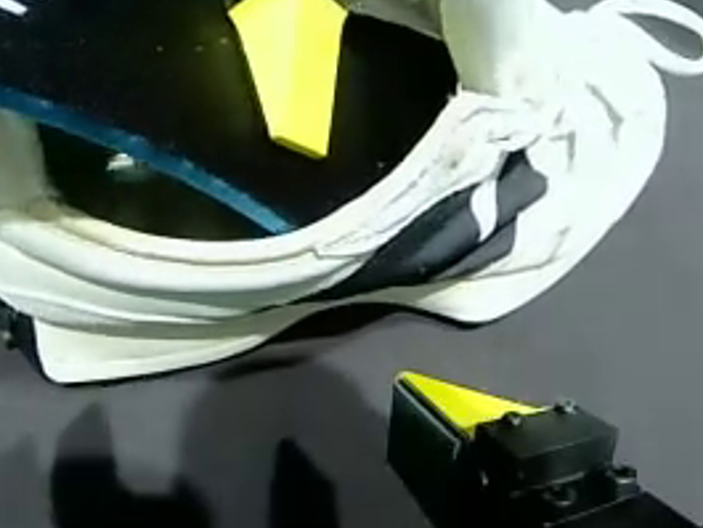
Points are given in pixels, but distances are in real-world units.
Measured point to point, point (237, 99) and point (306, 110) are 0.7in apart.
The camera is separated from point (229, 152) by 4.1in.
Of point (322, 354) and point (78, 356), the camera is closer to point (78, 356).
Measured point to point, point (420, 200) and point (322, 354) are 3.7in apart.
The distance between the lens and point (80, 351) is 6.4in.
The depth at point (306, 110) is 4.8in.
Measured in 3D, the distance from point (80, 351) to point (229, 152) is 3.8in.
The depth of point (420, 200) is 4.9in.
